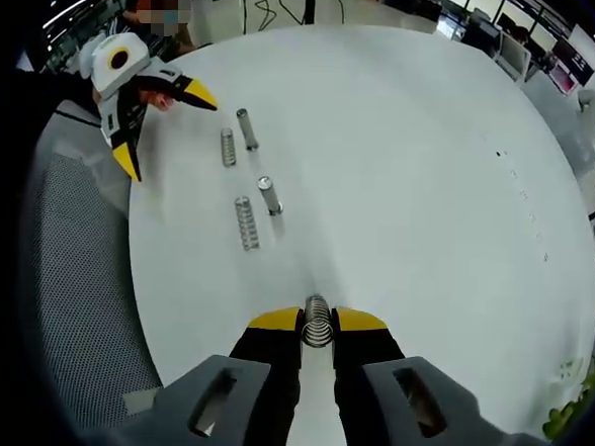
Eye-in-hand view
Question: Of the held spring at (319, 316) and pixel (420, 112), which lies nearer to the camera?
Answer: The held spring at (319, 316)

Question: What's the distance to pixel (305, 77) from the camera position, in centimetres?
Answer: About 28.7 cm

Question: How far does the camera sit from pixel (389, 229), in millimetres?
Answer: About 204 mm

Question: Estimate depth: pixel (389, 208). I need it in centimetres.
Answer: About 21.1 cm

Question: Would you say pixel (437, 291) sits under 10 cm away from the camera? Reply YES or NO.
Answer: NO

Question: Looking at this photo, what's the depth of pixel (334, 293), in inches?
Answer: About 7.3 in

